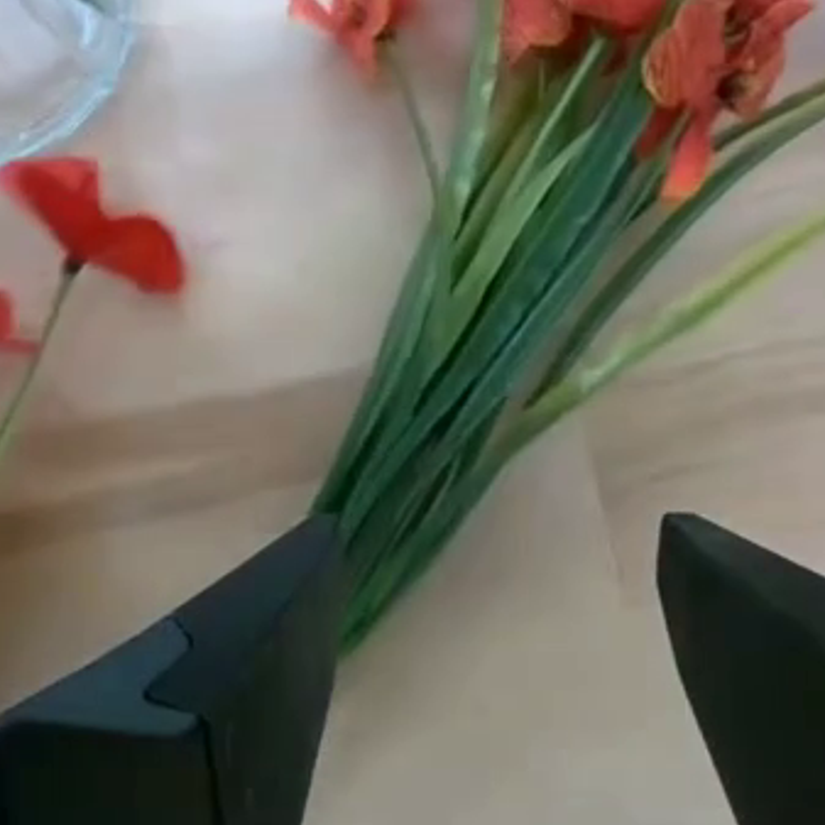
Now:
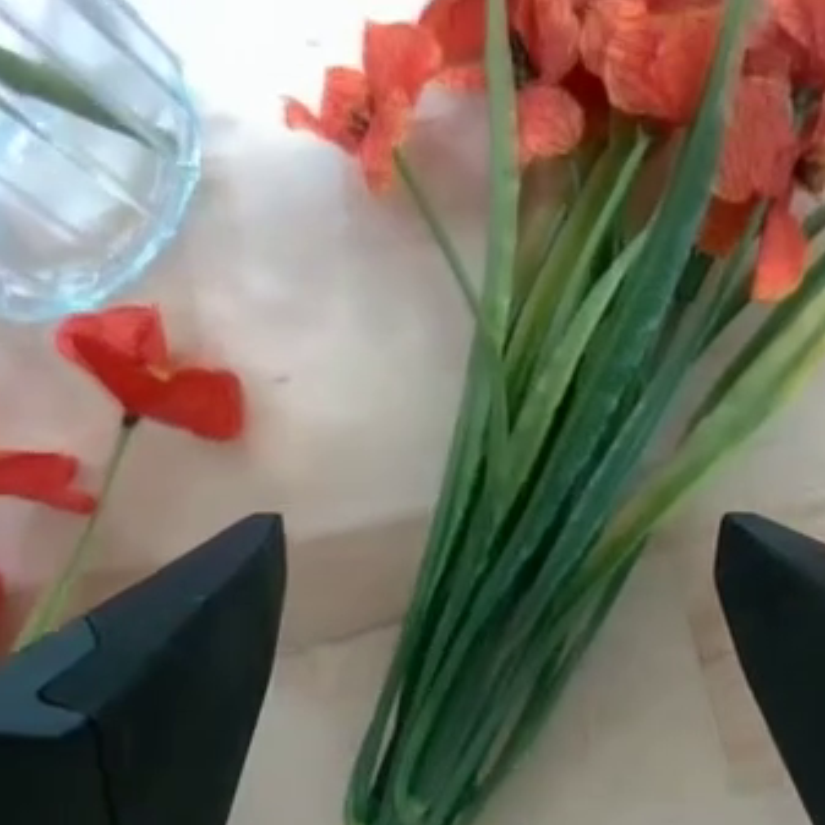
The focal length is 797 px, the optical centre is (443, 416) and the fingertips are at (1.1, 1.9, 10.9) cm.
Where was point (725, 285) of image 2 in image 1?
[643, 185]
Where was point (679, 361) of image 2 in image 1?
[597, 247]
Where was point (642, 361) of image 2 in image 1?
[570, 248]
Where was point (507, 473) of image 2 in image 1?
[440, 336]
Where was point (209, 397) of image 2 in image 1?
[152, 251]
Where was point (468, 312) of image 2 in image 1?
[429, 191]
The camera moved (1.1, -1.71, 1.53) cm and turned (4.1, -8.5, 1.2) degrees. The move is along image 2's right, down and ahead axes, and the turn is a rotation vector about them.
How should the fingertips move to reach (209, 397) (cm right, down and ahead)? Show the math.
Match in image 1: (152, 251)
Lens distortion: small
Without the rotation = (152, 251) rotated by (-4.1, 8.5, -1.2) degrees = (280, 320)
Disparity in y = 320 - 397 = -77 px
Pixels from centre = 320 - 416 = -96 px
Depth = (focal length × move down - pixels from centre × move ahead) / disparity = (797 × (-1.71) - (-96) × 1.53) / (-77) = (-1362.87 - (-146.88)) / (-77) = -1215.99 / (-77) = 15.8 cm
Right of the camera = (x - centre x) × depth / focal length = (209 - 443) × 15.8 / 797 = -4.6 cm
Down from the camera = (y - centre y) × depth / focal length = (397 - 416) × 15.8 / 797 = -0.4 cm
Offset = (right, down, depth) - fingertips = (-4.6, -0.4, 15.8) - (1.1, 1.9, 10.9) = (-5.7, -2.3, 4.9) cm
Would closing now pinch that exact spot? no
